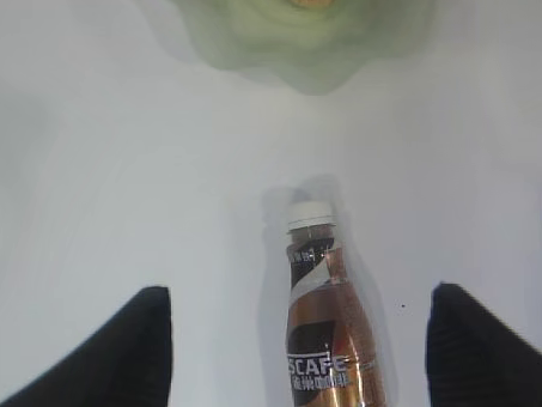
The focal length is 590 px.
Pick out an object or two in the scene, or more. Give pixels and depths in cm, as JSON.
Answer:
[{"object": "coffee", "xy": [335, 353], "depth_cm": 36.5}]

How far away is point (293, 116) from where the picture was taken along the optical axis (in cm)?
43.5

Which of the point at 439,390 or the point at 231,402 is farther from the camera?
the point at 231,402

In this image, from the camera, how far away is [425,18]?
43.9cm

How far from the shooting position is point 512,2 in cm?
44.5

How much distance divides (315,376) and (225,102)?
20.3 centimetres

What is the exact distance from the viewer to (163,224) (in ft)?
1.401

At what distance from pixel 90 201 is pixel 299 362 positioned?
0.186 meters

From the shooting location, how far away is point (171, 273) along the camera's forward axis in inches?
16.70

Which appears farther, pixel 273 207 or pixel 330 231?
pixel 273 207

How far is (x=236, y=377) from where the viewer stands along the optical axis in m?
0.419

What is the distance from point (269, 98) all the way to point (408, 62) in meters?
0.109

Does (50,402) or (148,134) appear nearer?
(50,402)

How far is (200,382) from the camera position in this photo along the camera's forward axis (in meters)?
0.418

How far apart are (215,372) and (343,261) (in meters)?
0.118

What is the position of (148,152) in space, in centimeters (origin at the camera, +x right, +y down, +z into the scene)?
(-8.9, -3.7, 43.1)

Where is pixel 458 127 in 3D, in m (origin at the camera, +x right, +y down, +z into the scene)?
(0.141, -0.057, 0.436)

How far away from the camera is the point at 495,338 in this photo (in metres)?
0.096
